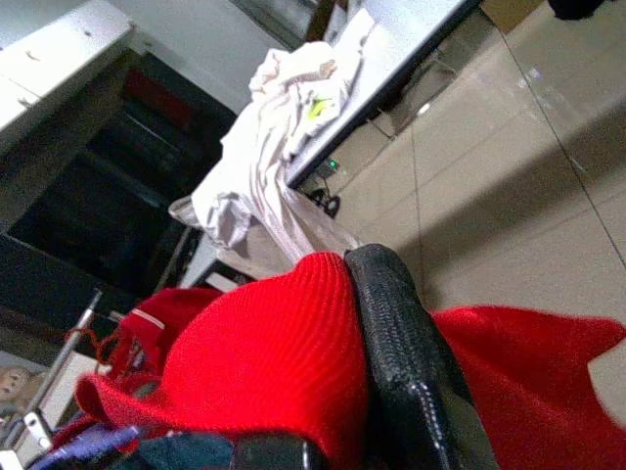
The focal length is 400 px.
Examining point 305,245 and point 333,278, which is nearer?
point 333,278

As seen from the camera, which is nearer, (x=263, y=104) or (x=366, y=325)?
(x=366, y=325)

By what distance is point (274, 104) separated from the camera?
81.8 centimetres

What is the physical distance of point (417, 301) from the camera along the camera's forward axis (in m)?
0.068

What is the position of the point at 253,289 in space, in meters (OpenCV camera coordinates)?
(-0.011, 0.011, 0.072)

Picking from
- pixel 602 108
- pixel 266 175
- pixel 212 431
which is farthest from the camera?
pixel 602 108

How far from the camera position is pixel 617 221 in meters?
0.880

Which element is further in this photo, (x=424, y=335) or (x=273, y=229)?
(x=273, y=229)

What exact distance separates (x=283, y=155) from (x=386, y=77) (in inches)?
11.26

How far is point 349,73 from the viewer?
2.392ft

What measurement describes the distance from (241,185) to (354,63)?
0.325m

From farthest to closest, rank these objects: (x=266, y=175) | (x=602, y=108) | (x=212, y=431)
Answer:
(x=602, y=108), (x=266, y=175), (x=212, y=431)

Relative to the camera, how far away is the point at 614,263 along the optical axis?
841 mm

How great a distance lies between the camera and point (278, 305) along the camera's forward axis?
6.6 cm

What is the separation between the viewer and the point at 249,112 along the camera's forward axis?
2.858 ft

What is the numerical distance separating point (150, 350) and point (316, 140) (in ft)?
2.091

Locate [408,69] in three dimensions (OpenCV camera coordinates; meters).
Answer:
(0.141, -0.231, 0.565)

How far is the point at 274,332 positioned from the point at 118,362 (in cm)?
97.2

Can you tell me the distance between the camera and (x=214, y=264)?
3.272ft

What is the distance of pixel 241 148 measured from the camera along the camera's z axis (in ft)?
2.648

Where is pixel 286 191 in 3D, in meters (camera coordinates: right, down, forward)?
(-0.050, -0.073, 0.779)

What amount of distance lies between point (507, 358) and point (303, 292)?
0.069 metres
